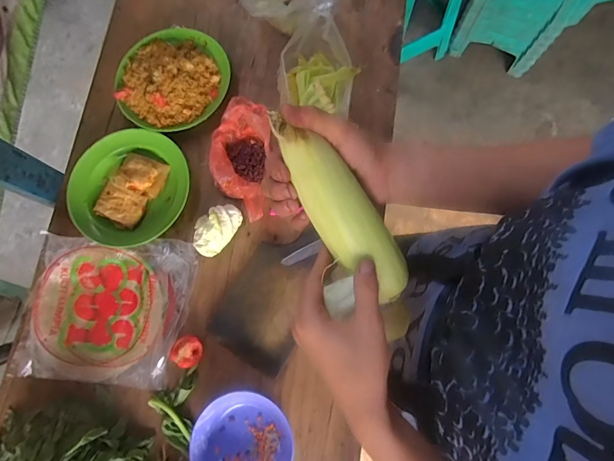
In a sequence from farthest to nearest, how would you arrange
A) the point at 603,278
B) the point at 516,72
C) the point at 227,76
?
the point at 516,72, the point at 227,76, the point at 603,278

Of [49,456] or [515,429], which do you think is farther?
[49,456]

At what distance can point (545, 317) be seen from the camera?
0.232m

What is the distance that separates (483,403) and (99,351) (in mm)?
619

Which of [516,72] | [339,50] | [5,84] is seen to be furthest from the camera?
[516,72]

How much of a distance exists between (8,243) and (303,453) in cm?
180.5

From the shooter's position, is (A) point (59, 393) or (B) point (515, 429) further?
(A) point (59, 393)

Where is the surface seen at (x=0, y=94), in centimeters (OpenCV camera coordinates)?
(-74.4, -33.0, 92.4)

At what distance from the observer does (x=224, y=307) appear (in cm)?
63.1

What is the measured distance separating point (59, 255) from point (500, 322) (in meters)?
0.705

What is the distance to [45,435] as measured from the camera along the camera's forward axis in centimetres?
56.8

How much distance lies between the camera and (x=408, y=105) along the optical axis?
1.713 meters

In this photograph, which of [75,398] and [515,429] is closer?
[515,429]

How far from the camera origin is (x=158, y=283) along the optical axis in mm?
656

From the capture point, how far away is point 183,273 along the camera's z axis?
2.176 feet

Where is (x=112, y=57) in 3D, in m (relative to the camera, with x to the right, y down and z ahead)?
(-0.426, -0.380, 0.837)

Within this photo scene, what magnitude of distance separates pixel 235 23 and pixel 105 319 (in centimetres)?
64.1

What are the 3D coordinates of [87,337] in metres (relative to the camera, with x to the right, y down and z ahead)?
(-0.374, 0.183, 0.650)

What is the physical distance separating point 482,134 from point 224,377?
1.642 m

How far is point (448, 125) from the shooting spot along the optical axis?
1.748m

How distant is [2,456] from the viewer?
579 millimetres

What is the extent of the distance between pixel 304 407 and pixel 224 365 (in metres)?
0.142

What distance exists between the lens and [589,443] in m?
0.190
